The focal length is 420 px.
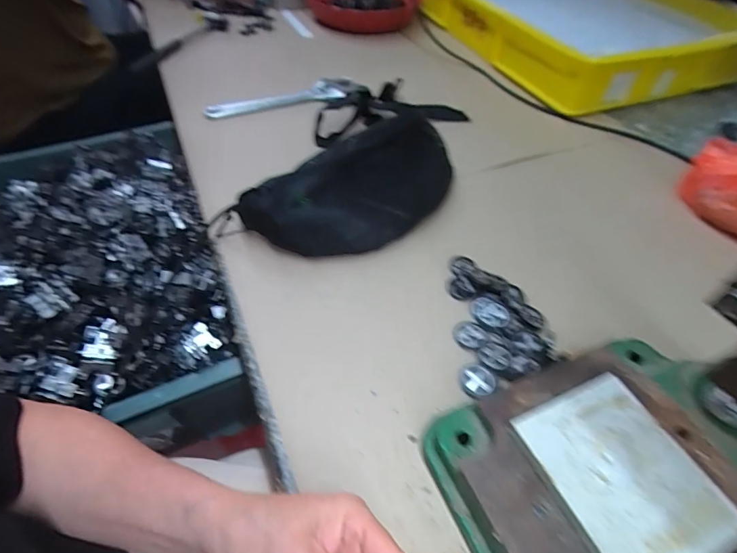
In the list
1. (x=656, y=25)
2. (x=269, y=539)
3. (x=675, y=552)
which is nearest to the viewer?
(x=269, y=539)

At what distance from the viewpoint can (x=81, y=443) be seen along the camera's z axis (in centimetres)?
29.3

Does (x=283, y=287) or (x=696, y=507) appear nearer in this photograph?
(x=696, y=507)

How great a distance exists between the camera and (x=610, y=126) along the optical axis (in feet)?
2.113

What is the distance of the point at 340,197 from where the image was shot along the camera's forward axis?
0.446 meters

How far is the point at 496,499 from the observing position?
0.269m

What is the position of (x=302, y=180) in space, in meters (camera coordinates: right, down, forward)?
(-0.067, -0.097, 0.417)

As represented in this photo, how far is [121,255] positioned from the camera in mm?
414

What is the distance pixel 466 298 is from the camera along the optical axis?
419mm

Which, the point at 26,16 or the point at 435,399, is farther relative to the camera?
the point at 26,16

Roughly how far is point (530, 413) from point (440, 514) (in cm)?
9.5

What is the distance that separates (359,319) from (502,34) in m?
0.580

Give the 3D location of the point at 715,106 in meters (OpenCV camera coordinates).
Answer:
(0.577, -0.285, 0.727)

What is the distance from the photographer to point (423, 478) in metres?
0.315

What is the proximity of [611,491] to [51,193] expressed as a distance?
0.689 meters

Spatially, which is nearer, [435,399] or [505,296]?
[435,399]

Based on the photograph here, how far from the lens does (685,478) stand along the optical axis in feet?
0.903

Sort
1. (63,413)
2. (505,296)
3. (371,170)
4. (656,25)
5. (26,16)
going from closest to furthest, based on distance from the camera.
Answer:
(63,413) → (505,296) → (371,170) → (26,16) → (656,25)

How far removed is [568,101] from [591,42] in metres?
0.600

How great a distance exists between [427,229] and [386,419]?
0.718 ft

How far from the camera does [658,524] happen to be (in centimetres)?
25.8

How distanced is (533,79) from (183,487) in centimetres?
78.8

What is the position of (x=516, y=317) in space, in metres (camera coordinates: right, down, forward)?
(0.138, 0.038, 0.404)
